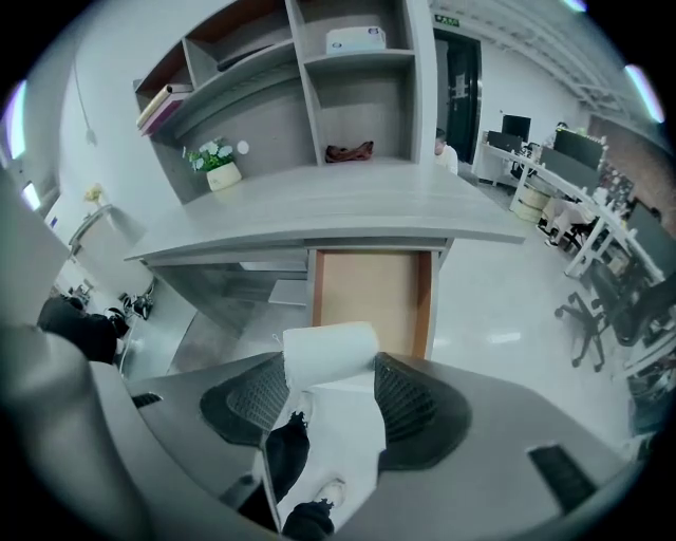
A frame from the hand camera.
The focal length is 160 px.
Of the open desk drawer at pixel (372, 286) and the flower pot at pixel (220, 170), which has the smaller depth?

The open desk drawer.

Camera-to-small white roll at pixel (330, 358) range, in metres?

0.095 meters.

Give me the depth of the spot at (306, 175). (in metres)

0.306 meters.

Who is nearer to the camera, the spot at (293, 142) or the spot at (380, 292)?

The spot at (380, 292).

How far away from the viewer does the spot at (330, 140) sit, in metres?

0.390 meters.

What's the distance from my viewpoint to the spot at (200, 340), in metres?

0.627 meters.

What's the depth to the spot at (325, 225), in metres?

0.143 meters.

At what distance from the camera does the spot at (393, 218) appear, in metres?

0.138 meters.

